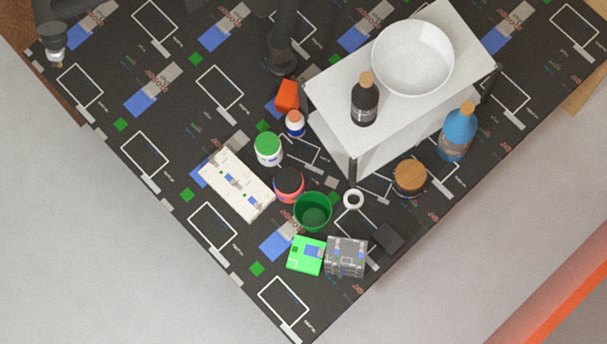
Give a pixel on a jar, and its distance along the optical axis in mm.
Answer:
[288,184], 2225 mm

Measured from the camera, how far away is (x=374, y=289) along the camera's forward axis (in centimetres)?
285.7

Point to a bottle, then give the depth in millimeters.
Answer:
(295, 124), 2268 millimeters

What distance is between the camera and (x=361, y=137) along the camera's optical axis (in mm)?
2105

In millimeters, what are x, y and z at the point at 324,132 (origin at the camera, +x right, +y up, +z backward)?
(53, 99, -2350)

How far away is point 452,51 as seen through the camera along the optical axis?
207.8 centimetres

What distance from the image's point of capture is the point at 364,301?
284.9cm

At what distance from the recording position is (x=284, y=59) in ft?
7.502

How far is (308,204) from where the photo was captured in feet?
7.463

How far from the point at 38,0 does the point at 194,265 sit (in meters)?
1.247

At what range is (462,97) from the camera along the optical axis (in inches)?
92.93

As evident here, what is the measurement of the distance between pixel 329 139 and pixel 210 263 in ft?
2.456

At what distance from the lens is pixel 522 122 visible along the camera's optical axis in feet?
7.693

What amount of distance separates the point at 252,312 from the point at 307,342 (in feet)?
2.138

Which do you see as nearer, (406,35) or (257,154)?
(406,35)

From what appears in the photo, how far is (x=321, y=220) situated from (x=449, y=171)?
0.337m

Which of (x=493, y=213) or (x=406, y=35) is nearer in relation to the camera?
(x=406, y=35)

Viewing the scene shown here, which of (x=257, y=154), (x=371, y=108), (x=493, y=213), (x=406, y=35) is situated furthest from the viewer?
(x=493, y=213)

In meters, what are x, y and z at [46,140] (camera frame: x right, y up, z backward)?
(-0.823, 0.100, -3.021)
